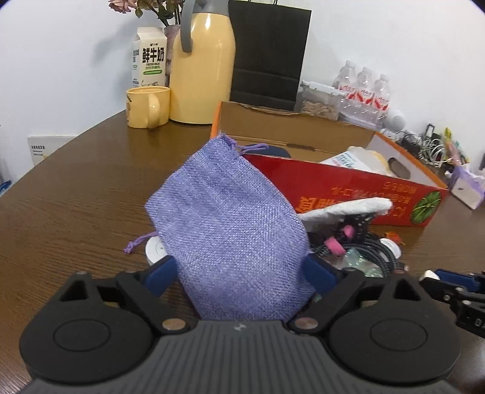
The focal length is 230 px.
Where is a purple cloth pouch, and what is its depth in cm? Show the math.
Location: (236, 238)
Edge pixels: (178, 271), (291, 206)
Apparent size = sqrt((291 - 178)**2 + (271 - 206)**2) = 130 px
Actual size ~ 8.9 cm
Distance from the camera = focal length * actual size / apparent size = 230 * 8.9 / 130 = 15.7 cm
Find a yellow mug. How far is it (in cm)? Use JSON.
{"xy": [147, 103], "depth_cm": 38.1}
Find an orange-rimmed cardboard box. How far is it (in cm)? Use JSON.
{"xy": [310, 185], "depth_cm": 20.5}
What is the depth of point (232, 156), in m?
0.17
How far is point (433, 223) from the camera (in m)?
0.28
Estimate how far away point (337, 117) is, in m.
0.58
